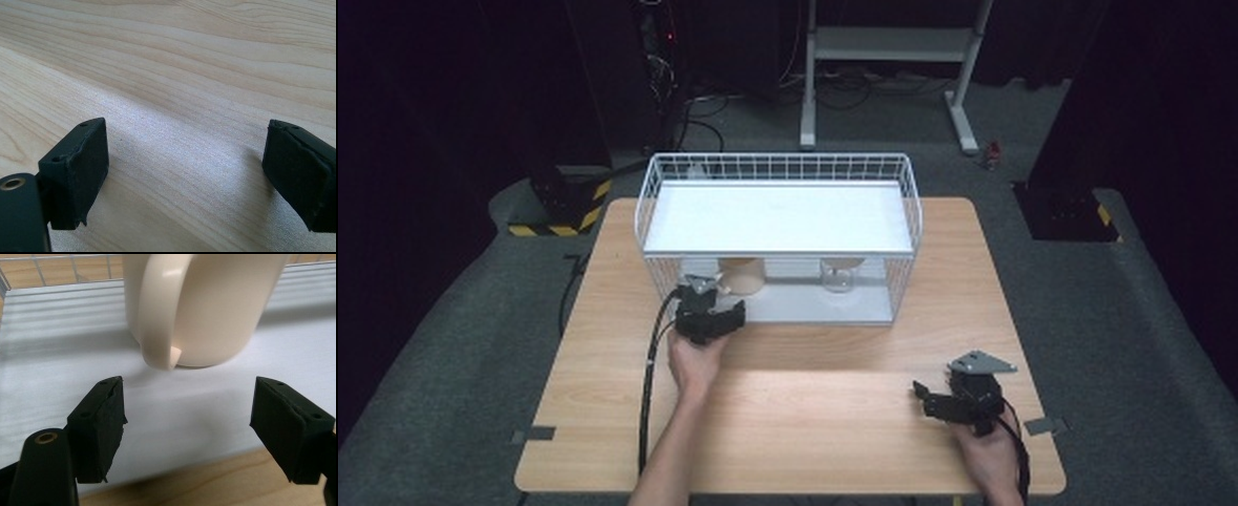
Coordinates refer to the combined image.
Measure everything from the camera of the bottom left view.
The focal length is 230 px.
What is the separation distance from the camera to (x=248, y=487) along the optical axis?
0.12 m

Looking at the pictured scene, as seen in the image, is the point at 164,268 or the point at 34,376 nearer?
the point at 164,268

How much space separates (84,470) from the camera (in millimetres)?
70

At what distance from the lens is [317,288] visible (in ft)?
0.66

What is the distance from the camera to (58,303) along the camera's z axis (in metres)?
0.16

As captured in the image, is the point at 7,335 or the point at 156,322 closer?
the point at 156,322

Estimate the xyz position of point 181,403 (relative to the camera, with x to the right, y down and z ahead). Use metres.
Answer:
(0.007, 0.013, 0.130)

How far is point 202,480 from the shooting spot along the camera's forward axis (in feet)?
0.41

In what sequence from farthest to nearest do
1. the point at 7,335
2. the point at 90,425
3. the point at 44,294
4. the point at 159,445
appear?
the point at 44,294
the point at 7,335
the point at 159,445
the point at 90,425

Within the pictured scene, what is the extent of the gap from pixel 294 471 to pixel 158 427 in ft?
0.22

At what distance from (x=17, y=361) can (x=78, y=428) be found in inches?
3.83

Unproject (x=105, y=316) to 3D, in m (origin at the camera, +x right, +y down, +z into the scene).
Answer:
(-0.044, -0.045, 0.161)

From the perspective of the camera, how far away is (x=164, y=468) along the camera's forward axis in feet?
0.37

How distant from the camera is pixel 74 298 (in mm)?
168

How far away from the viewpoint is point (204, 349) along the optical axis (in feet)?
0.42

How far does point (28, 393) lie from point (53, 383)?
14 mm

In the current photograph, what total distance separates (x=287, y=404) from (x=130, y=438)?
75mm

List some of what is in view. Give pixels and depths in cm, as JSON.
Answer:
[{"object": "cream mug", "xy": [201, 306], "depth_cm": 10.2}]
